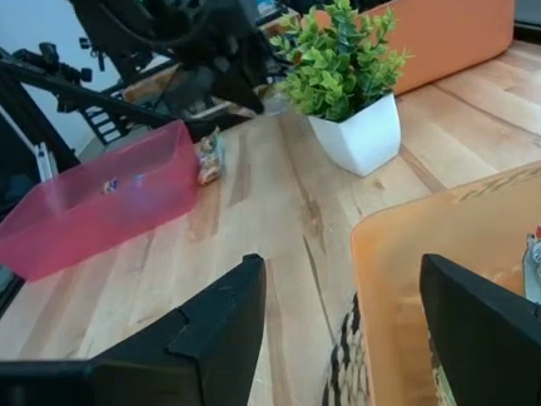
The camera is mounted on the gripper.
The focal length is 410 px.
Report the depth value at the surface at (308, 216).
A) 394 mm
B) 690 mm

A) 394 mm

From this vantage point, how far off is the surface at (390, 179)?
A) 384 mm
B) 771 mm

A) 384 mm

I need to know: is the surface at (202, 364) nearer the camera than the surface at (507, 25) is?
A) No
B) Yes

B) Yes

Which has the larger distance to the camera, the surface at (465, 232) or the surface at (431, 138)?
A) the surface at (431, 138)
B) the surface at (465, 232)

A) the surface at (431, 138)

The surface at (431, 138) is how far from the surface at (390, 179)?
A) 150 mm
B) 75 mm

B) 75 mm

